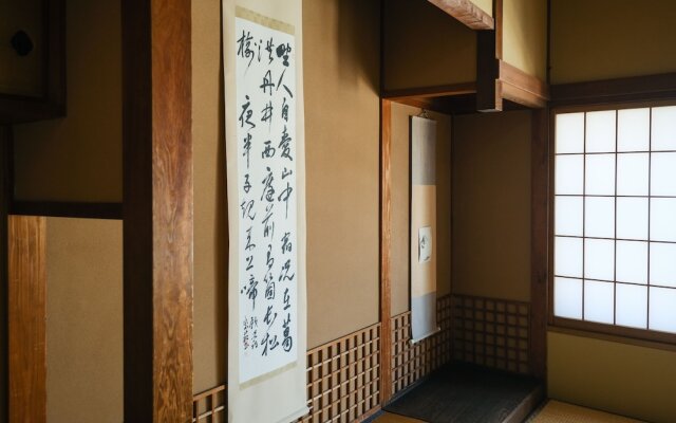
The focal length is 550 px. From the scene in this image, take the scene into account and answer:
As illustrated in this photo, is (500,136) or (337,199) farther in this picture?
(500,136)

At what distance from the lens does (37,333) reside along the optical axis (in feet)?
5.87

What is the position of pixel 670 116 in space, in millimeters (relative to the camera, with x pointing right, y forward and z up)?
(2312, 3850, 658)

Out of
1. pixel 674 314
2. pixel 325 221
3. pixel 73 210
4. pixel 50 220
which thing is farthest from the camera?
pixel 674 314

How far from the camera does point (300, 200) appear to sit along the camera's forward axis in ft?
9.37

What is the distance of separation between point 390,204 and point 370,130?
0.53m

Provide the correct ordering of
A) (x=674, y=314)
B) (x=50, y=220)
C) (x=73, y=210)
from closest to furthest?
(x=73, y=210)
(x=50, y=220)
(x=674, y=314)

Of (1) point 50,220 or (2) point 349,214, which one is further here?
(2) point 349,214

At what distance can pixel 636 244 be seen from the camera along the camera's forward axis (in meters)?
4.02

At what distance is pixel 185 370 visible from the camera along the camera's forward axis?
1.22 metres

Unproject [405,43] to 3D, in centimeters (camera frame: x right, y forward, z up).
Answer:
(43, 358, 108)

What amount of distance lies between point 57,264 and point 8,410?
468 millimetres

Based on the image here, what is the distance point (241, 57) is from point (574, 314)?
3212 mm

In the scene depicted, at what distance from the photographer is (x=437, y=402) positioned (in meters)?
3.86

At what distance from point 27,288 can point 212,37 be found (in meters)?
1.24

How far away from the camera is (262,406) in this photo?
8.59 ft

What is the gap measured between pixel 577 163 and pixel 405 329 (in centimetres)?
183

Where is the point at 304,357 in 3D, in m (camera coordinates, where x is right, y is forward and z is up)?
(-0.17, 2.91, -0.77)

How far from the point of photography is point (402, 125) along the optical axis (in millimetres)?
3967

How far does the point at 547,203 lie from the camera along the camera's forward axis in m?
4.28

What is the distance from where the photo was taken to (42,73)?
148 cm

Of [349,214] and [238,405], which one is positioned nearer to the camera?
[238,405]

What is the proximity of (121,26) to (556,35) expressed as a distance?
3766 mm
